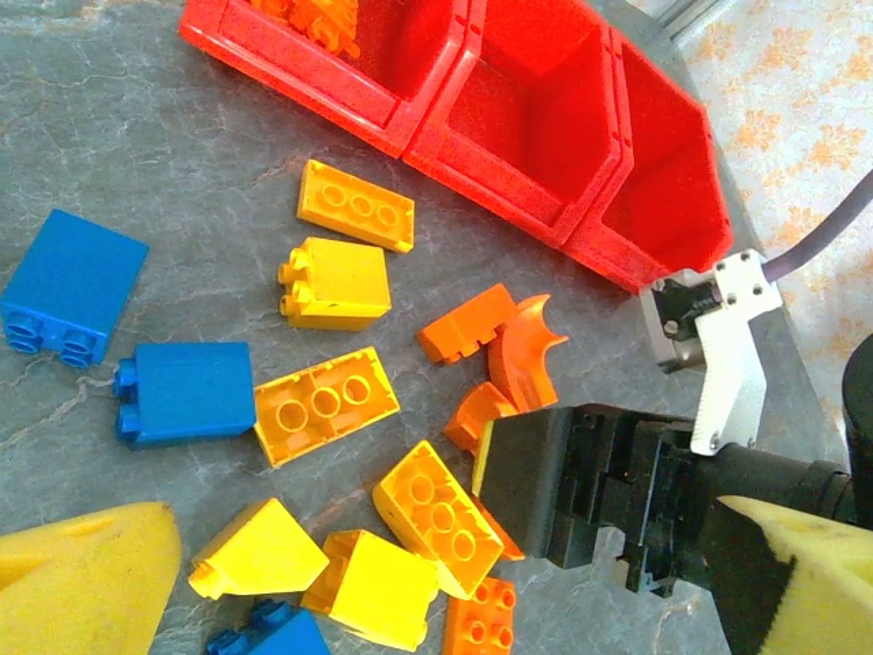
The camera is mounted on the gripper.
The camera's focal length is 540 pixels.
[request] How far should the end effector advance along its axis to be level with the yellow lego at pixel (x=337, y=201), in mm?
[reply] 213mm.
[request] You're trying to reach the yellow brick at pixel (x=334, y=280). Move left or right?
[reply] Left.
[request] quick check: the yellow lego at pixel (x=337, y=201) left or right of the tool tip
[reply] Left.
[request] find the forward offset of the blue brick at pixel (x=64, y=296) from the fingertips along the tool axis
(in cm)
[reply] 9.1cm.
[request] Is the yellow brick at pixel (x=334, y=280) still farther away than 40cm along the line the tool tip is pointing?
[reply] No.
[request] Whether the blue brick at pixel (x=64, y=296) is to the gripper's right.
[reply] No.
